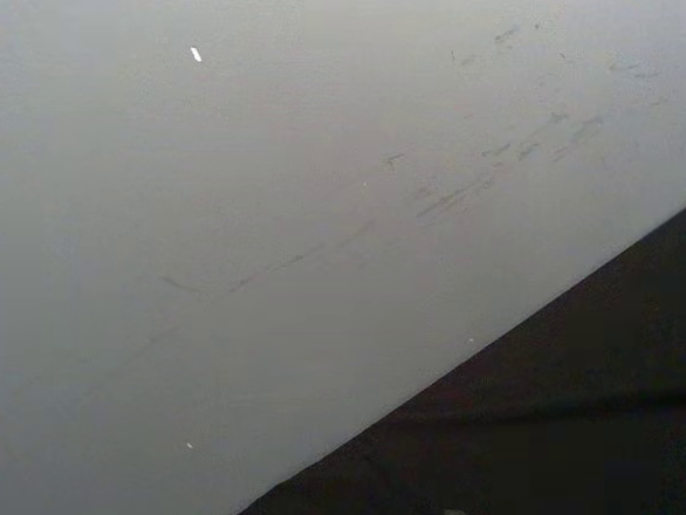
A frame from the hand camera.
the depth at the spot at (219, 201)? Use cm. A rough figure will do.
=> The depth is 37 centimeters.
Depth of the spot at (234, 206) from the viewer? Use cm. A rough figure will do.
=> Around 37 centimeters.
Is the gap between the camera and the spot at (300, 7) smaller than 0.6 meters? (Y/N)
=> Y
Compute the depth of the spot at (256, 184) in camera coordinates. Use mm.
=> About 375 millimeters.
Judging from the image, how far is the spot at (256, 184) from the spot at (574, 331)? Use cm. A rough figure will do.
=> Around 33 centimeters.
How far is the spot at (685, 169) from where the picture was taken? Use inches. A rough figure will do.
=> The depth is 21 inches.
